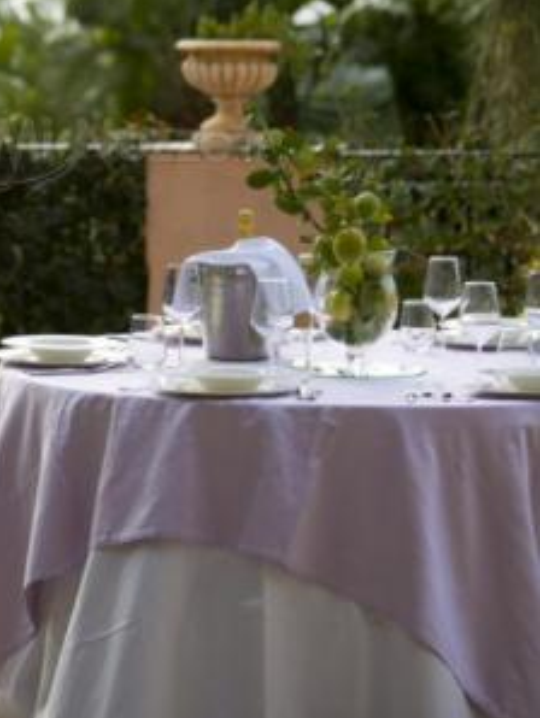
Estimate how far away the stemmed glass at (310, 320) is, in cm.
481.6
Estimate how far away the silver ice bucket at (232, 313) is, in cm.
494.1
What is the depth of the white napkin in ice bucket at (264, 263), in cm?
508.2
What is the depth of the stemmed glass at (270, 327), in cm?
467.2
